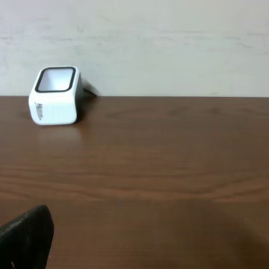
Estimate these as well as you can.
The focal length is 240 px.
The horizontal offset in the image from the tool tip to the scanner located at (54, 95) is 224 millimetres left.
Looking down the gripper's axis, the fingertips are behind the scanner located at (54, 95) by 378 millimetres.
